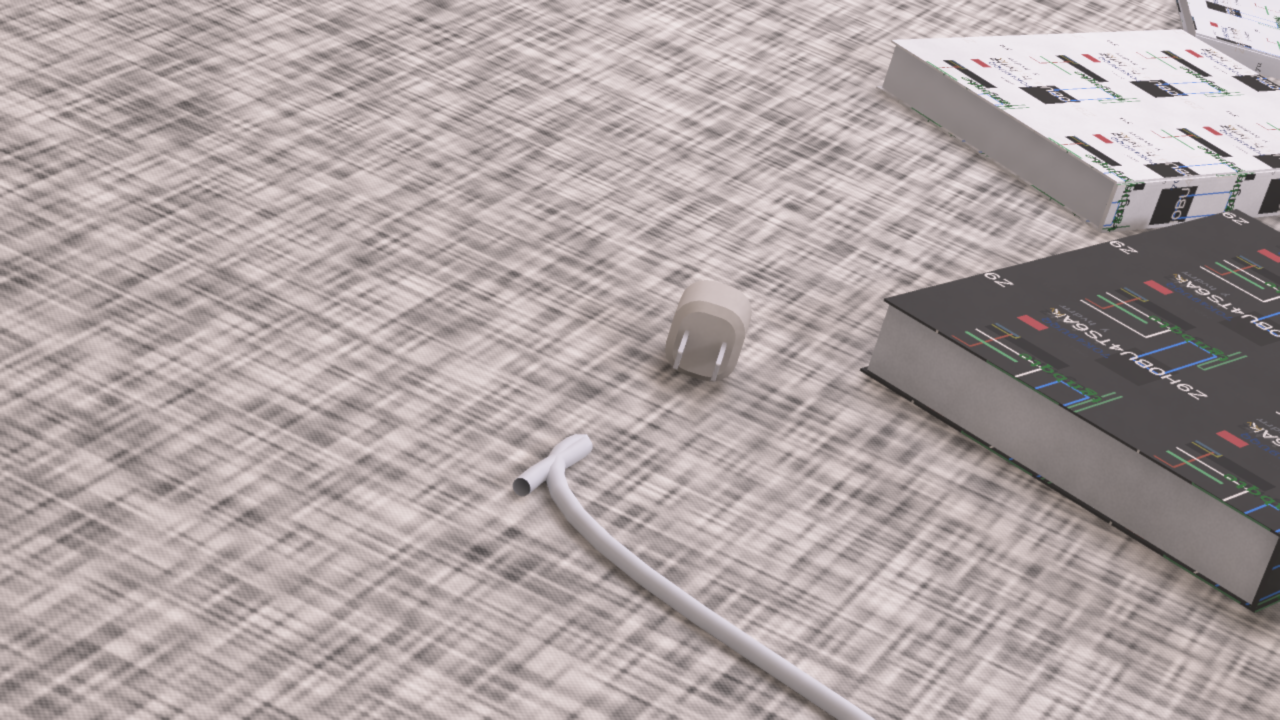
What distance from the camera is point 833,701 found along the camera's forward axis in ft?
2.873

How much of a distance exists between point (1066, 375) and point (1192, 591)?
92 millimetres

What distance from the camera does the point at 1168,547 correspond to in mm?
1026

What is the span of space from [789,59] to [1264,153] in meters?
0.203

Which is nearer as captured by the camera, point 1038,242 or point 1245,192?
point 1038,242

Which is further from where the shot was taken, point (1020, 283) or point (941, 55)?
point (941, 55)

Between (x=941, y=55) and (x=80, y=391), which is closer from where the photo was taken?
(x=80, y=391)

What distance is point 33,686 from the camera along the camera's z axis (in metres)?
0.786

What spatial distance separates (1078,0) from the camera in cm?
155.5

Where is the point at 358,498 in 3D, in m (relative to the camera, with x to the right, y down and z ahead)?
(-0.080, 0.039, 0.915)

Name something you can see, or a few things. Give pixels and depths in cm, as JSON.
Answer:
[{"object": "plug", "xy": [708, 330], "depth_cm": 103.9}]

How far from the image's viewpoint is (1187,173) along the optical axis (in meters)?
1.298

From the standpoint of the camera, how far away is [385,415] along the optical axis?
0.965 meters

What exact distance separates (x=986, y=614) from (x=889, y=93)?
438mm

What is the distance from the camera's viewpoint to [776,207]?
120.4 cm

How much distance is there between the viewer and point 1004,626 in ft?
3.128

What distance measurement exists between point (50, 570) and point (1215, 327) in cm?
47.3

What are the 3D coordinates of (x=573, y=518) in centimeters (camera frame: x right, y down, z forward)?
(-1.9, 4.6, 93.2)
